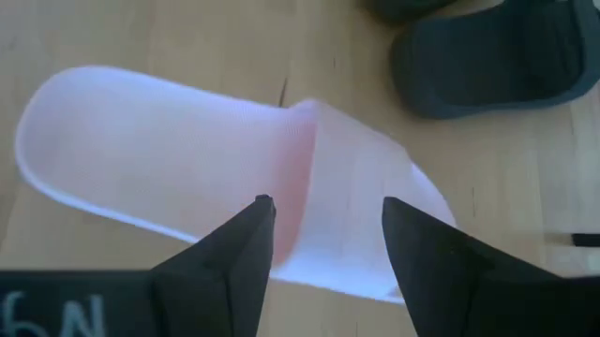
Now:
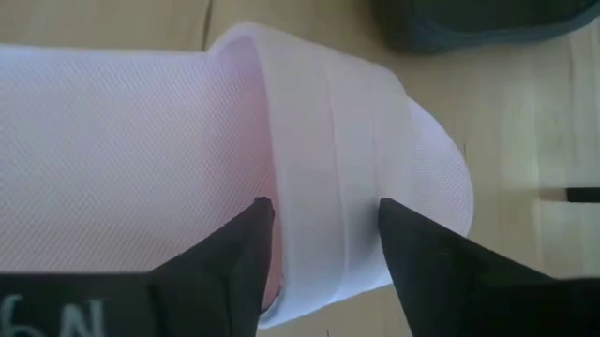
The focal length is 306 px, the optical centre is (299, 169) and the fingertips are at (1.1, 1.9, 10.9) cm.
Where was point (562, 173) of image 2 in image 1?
[567, 222]
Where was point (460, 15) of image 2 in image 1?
[465, 92]
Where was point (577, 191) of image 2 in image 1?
[581, 235]
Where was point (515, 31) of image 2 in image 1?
[512, 104]
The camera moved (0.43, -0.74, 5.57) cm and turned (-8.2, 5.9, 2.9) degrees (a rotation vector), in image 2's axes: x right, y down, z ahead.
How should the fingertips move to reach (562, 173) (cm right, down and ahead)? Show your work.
Match in image 1: (567, 222)
Lens distortion: small
Corrected for the turn = (567, 222) rotated by (8.2, -5.9, -2.9) degrees = (514, 164)
Shift in x = 514 - 562 = -48 px
Pixels from centre = 514 - 299 = 215 px
Depth = (focal length * move right - pixels from centre * move ahead) / shift = (306 * 0.43 - 215 * 5.57) / (-48) = (131.58 - 1197.55) / (-48) = -1065.97 / (-48) = 22.2 cm
Right of the camera ≈ 19.4 cm
Down from the camera ≈ 0.3 cm
From the fingertips = (right, down, depth) - fingertips = (19.4, 0.3, 22.2) - (1.1, 1.9, 10.9) = (18.3, -1.6, 11.3) cm
Between the fingers? no
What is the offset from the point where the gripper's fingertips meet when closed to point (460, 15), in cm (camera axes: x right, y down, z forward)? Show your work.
Match in image 1: (465, 92)
Lens distortion: small
Corrected for the turn = (465, 92) rotated by (8.2, -5.9, -2.9) degrees = (428, 41)
Shift in x = 428 - 460 = -32 px
Pixels from centre = 428 - 299 = 129 px
Depth = (focal length * move right - pixels from centre * move ahead) / shift = (306 * 0.43 - 129 * 5.57) / (-32) = (131.58 - 718.53) / (-32) = -586.95 / (-32) = 18.3 cm
Right of the camera ≈ 9.8 cm
Down from the camera ≈ -9.4 cm
From the fingertips = (right, down, depth) - fingertips = (9.8, -9.4, 18.3) - (1.1, 1.9, 10.9) = (8.7, -11.3, 7.4) cm
Between the fingers? no
